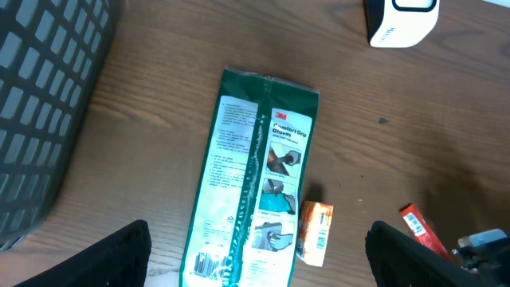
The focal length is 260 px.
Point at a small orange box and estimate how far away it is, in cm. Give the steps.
Position in the image: (315, 211)
Edges: (308, 264), (318, 202)
Apparent size = sqrt((318 - 308)**2 + (264 - 202)**2) = 63 px
Real size ~ 7.5 cm
Distance = focal length * real size / apparent size = 260 * 7.5 / 63 = 31.0 cm
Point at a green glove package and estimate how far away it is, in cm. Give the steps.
Position in the image: (240, 249)
Edges: (201, 176), (299, 193)
Apparent size = sqrt((299 - 201)**2 + (193 - 176)**2) = 99 px
Real size ~ 12.8 cm
Distance = focal length * real size / apparent size = 260 * 12.8 / 99 = 33.6 cm
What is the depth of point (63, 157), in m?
0.318
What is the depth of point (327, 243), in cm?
36.9
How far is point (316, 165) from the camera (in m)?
0.385
